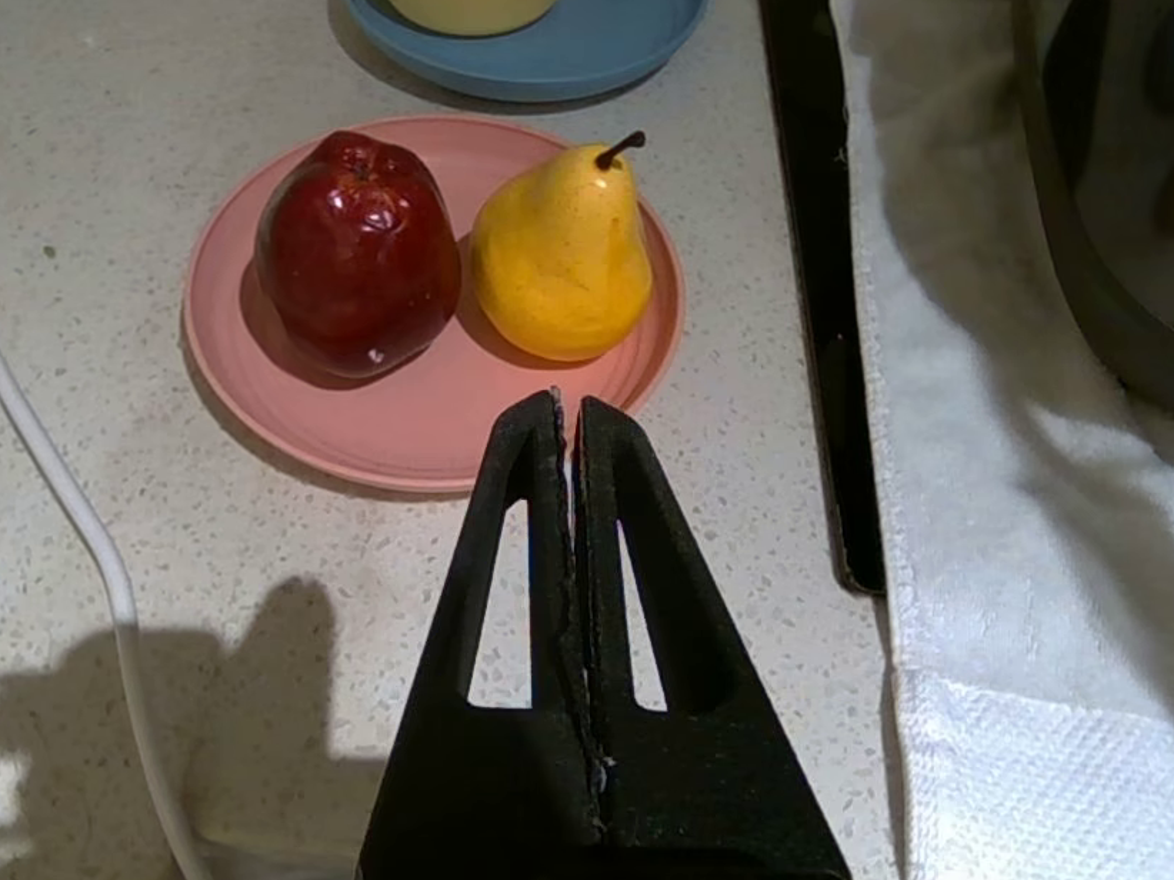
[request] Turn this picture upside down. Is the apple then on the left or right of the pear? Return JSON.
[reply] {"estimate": "right"}
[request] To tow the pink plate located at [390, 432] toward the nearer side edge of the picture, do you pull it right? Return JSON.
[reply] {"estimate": "no"}
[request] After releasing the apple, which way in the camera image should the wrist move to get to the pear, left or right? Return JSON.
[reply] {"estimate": "right"}
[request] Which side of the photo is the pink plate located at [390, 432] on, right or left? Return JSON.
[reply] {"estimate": "left"}
